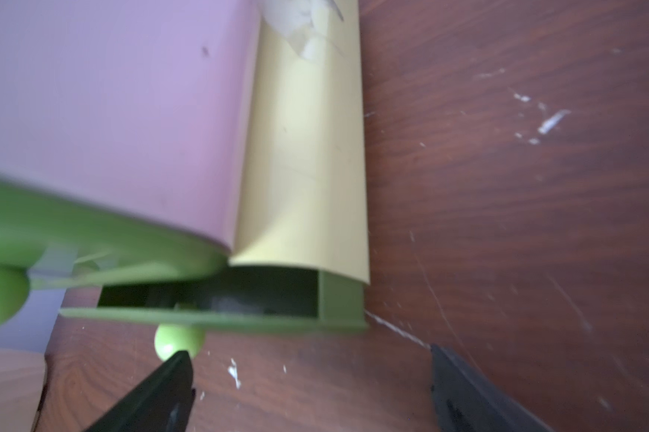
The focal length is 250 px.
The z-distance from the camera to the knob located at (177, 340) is 5 in.
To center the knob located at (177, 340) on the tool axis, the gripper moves 3 in to the left and 1 in down.
